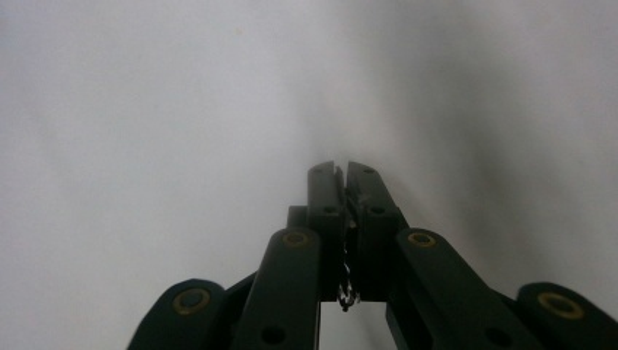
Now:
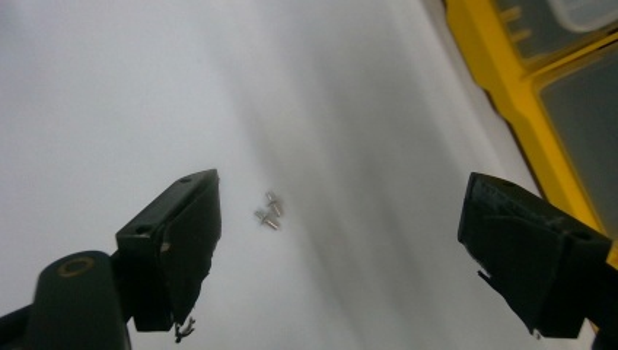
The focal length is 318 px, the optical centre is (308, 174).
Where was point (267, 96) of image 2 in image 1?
[341, 82]
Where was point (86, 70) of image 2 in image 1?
[83, 57]
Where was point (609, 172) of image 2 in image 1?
out of view
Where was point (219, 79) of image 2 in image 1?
[266, 58]
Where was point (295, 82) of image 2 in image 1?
[384, 56]
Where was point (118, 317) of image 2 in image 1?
on the gripper
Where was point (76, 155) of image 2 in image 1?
[75, 178]
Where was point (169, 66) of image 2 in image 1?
[194, 43]
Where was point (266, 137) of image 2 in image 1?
[339, 147]
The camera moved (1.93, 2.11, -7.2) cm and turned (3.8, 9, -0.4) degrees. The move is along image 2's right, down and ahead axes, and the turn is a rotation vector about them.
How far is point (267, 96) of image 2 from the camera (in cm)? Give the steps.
Match in image 1: (341, 82)
Lens distortion: small
With the camera's turn undone = (341, 82) rotated by (-3.8, -9, 0.4) degrees = (291, 105)
Disparity in x = 291 - 267 = 24 px
Pixels from centre = 291 - 308 = -17 px
Depth = (focal length × move right - pixels from centre × move ahead) / disparity = (318 × 1.93 - (-17) × (-7.2)) / 24 = (613.74 - 122.4) / 24 = 491.34 / 24 = 20.5 cm
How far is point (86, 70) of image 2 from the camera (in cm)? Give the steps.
Match in image 1: (83, 57)
Lens distortion: small
With the camera's turn undone = (83, 57) rotated by (-3.8, -9, 0.4) degrees = (6, 64)
Disparity in x = 6 - 86 = -80 px
Pixels from centre = 6 - 308 = -302 px
Depth = (focal length × move right - pixels from centre × move ahead) / disparity = (318 × 1.93 - (-302) × (-7.2)) / (-80) = (613.74 - 2174.4) / (-80) = -1560.66 / (-80) = 19.5 cm
